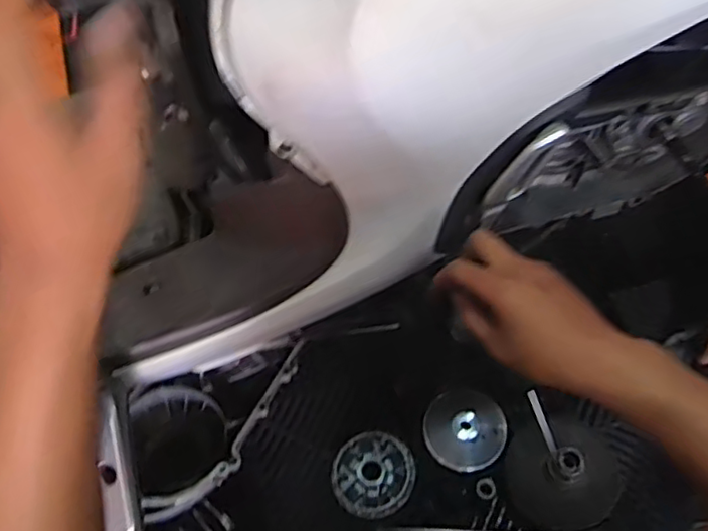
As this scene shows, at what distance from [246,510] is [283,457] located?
8.1cm

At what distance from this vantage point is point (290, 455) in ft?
2.814

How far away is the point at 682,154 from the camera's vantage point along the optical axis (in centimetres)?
71.5

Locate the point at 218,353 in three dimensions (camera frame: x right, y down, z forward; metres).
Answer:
(-0.141, 0.092, 0.663)

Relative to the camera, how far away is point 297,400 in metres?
0.890

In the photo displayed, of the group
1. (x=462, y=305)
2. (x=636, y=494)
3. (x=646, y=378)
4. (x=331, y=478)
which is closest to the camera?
(x=646, y=378)

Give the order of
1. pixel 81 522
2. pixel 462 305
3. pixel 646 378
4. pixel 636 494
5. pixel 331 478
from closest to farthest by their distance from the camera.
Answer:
pixel 81 522 < pixel 646 378 < pixel 462 305 < pixel 636 494 < pixel 331 478

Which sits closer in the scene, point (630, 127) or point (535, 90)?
point (535, 90)

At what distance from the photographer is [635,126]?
2.441 ft

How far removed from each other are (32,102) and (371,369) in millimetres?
688

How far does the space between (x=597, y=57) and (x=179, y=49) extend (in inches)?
12.82

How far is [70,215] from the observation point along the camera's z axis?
27.9 cm

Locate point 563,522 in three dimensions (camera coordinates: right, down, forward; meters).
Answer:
(0.256, 0.314, 0.769)

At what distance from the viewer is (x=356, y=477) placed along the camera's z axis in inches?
32.42

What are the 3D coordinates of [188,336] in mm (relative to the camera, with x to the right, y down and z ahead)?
(-156, 67, 598)

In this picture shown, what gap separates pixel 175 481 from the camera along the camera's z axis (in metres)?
0.825

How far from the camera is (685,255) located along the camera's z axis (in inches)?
36.81

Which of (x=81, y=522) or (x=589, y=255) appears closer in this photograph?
(x=81, y=522)

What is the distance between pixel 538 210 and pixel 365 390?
341mm

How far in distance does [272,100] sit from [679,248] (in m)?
0.730

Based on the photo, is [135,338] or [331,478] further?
[331,478]

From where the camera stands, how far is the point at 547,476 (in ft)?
2.570

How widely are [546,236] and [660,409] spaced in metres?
0.566
